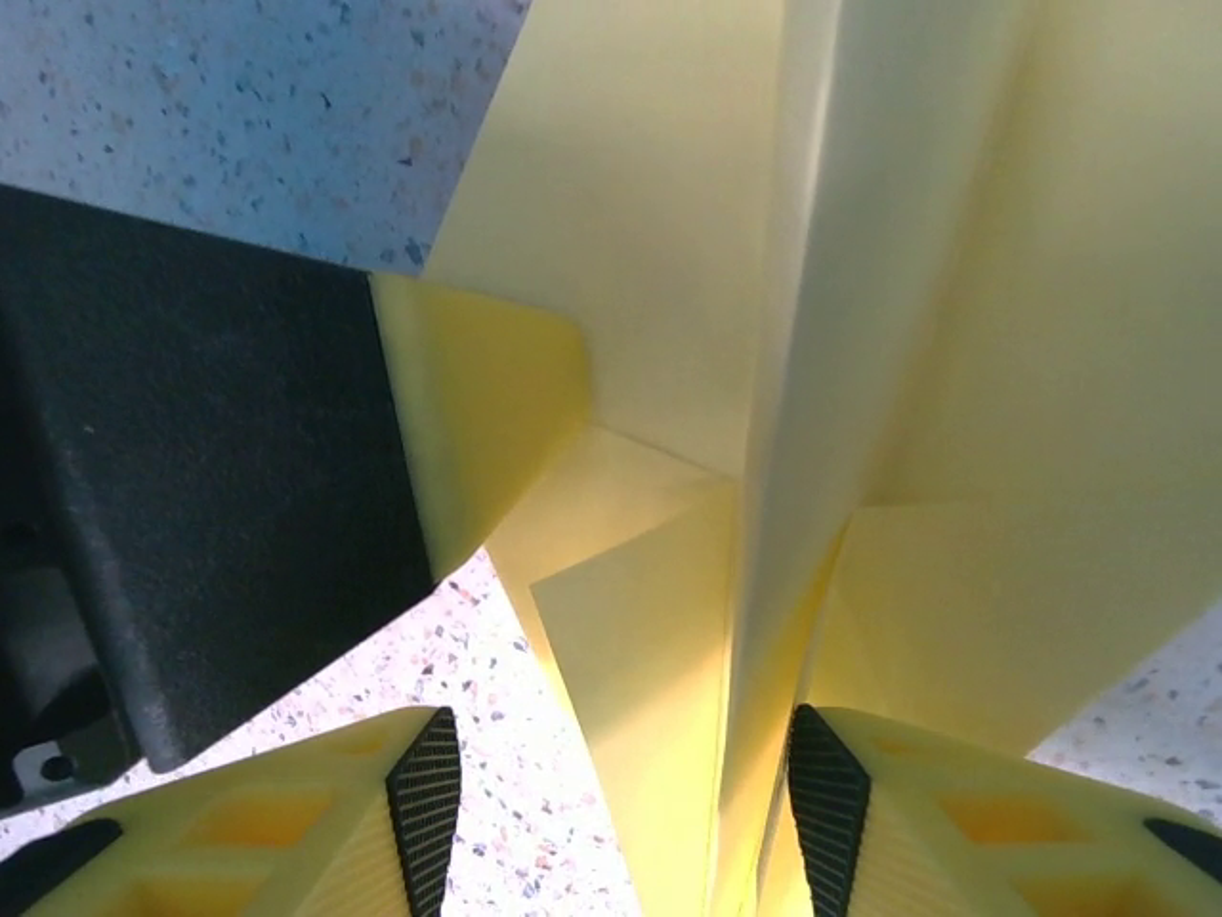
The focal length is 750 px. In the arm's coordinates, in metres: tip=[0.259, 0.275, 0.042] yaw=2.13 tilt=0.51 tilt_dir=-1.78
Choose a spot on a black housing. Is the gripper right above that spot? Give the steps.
Black housing: at (191, 478)
Going straight down, the gripper lands at: (686, 670)
Offset right in the picture ~ -0.032 m
Offset up in the picture ~ 0.036 m
Picture right, in the arm's axes = (cos(yaw), sin(yaw)) = (cos(2.13), sin(2.13)) = (-0.531, 0.848)
Picture up, in the arm's axes = (-sin(yaw), cos(yaw)) = (-0.848, -0.531)
Move = offset right * picture right + offset up * picture up = -0.032 * (-0.531, 0.848) + 0.036 * (-0.848, -0.531) = (-0.014, -0.046) m
Target = tip + move = (0.259, 0.275) + (-0.014, -0.046) = (0.245, 0.229) m
Distance to move = sqrt((-0.014)**2 + (-0.046)**2) = 0.048 m
Lined up (within 0.02 m)? 0.048 >= 0.02, so no
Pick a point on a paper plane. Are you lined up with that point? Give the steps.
Paper plane: at (917, 287)
Going straight down, the gripper lands at: (686, 670)
Offset right in the picture ~ 0.032 m
Offset up in the picture ~ 0.058 m
Picture right, in the arm's axes = (cos(yaw), sin(yaw)) = (cos(2.13), sin(2.13)) = (-0.531, 0.848)
Picture up, in the arm's axes = (-sin(yaw), cos(yaw)) = (-0.848, -0.531)
Move = offset right * picture right + offset up * picture up = 0.032 * (-0.531, 0.848) + 0.058 * (-0.848, -0.531) = (-0.066, -0.004) m
Target = tip + move = (0.259, 0.275) + (-0.066, -0.004) = (0.193, 0.271) m
Distance to move = sqrt((-0.066)**2 + (-0.004)**2) = 0.066 m
Lined up (within 0.02 m)? 0.066 >= 0.02, so no
